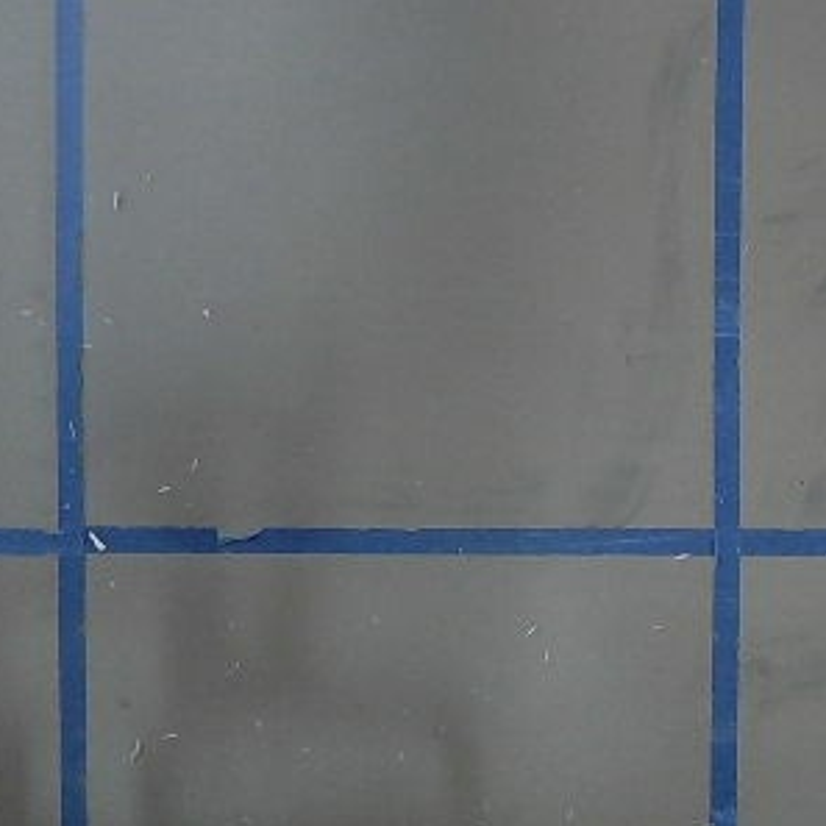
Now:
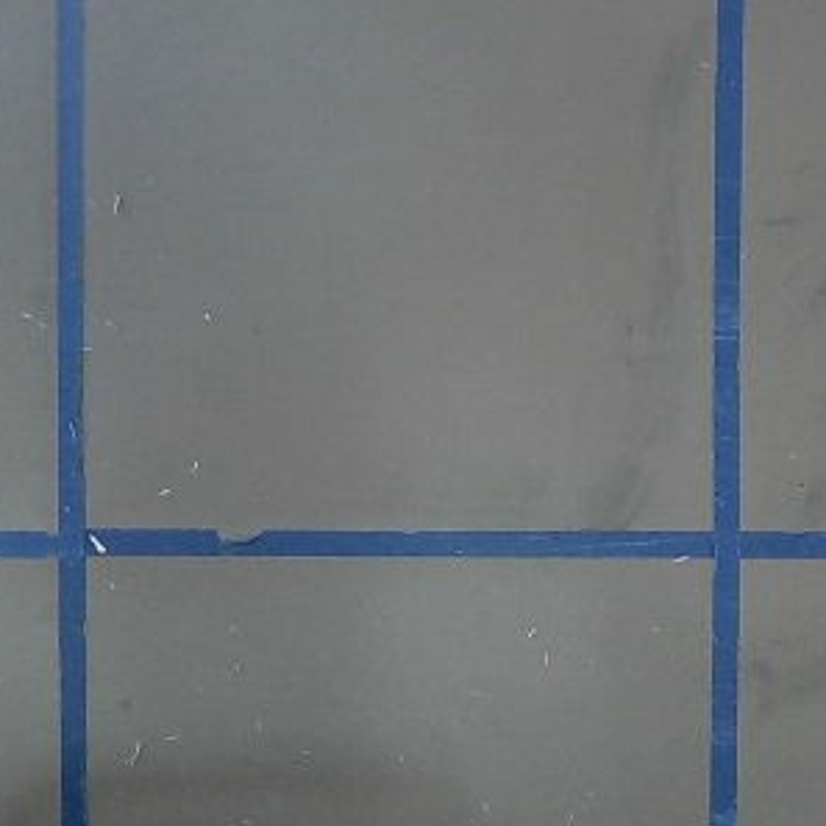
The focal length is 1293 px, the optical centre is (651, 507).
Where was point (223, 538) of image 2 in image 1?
[223, 536]
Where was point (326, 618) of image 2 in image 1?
[326, 616]
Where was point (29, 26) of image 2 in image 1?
[28, 22]
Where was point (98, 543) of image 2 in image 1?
[98, 541]
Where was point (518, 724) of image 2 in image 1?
[518, 722]
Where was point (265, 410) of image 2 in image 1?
[265, 407]
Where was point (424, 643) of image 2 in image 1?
[424, 641]
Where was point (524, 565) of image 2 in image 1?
[524, 563]
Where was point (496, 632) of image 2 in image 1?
[496, 630]
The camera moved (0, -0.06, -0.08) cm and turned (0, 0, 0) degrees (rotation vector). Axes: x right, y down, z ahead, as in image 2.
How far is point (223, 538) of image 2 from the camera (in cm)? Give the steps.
Match in image 1: (223, 536)
Lens distortion: small
Corrected for the turn = (223, 536) rotated by (0, 0, 0) degrees = (223, 536)
Disparity in y = 536 - 538 = -2 px, too small to triangulate
Depth ≈ 48.2 cm
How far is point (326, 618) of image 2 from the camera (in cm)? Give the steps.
Match in image 1: (326, 616)
Lens distortion: small
Corrected for the turn = (326, 616) rotated by (0, 0, 0) degrees = (326, 616)
Disparity in y = 616 - 618 = -2 px, too small to triangulate
Depth ≈ 48.3 cm
